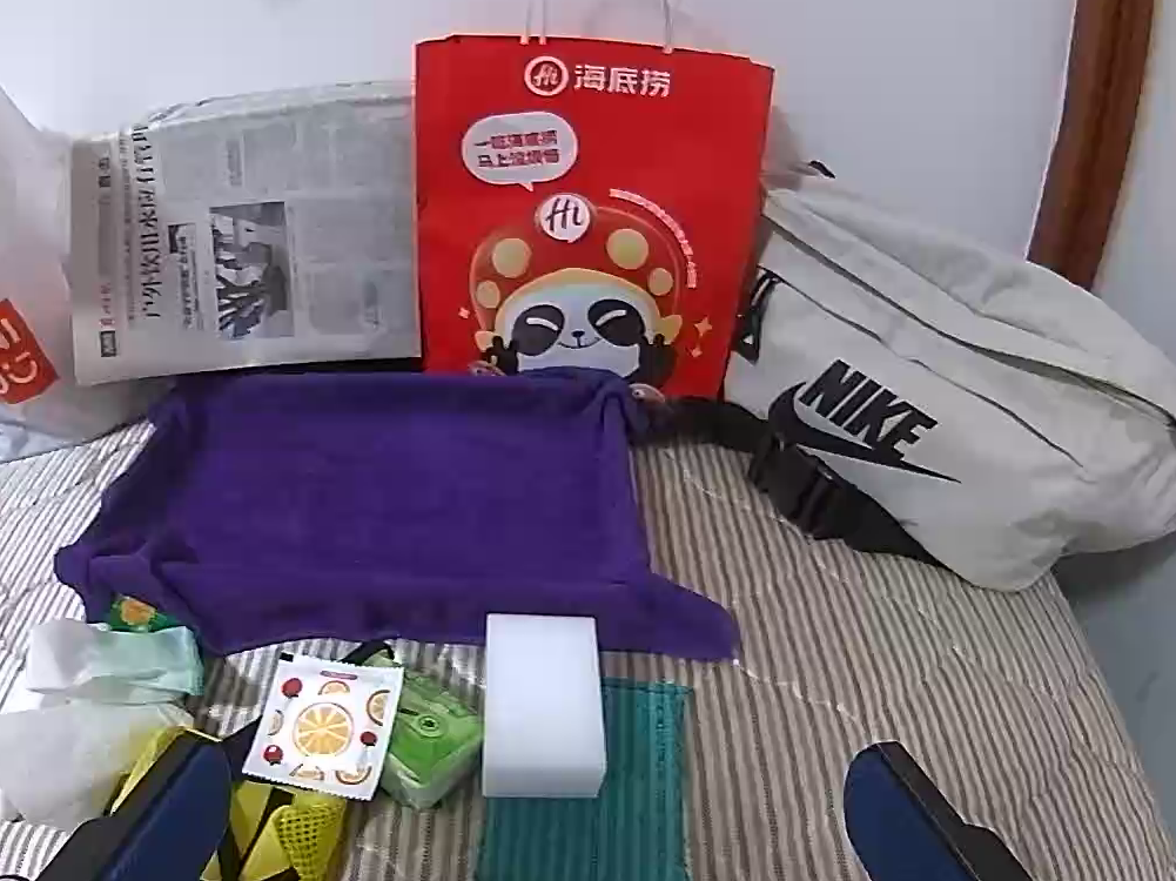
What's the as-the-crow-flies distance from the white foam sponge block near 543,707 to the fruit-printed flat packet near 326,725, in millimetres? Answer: The distance is about 97 mm.
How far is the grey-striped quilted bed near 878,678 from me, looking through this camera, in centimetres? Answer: 37.2 cm or so.
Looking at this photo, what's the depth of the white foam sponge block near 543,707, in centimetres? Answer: 30.1 cm.
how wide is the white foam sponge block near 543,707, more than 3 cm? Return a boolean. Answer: True
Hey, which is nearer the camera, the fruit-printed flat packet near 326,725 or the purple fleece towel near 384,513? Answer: Going with the fruit-printed flat packet.
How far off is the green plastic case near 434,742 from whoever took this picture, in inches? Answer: 12.1 in from the camera.
